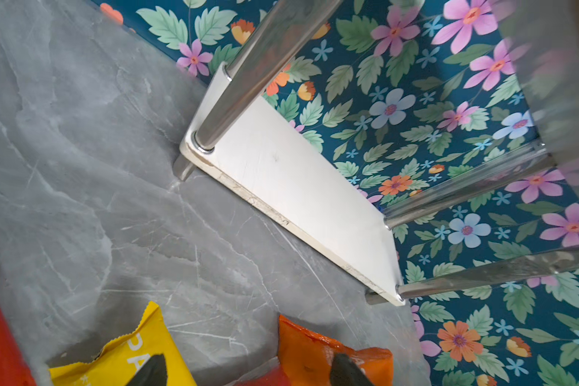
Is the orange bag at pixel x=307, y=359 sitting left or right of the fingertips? Easy: right.
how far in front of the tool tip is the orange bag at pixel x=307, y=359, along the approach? 0.146 metres ahead.
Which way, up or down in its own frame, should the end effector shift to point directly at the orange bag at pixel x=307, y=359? Shift down.
